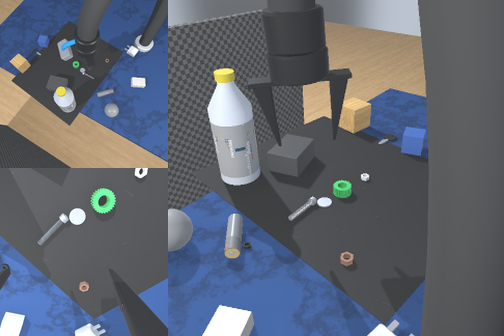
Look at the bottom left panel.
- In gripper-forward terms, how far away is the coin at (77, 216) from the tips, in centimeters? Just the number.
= 12.0
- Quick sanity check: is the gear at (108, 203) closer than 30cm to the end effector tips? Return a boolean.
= true
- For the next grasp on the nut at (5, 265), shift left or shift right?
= left
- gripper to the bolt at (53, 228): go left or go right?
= left
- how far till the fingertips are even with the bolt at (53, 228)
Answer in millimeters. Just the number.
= 110
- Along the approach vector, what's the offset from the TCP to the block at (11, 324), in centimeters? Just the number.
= 9.2
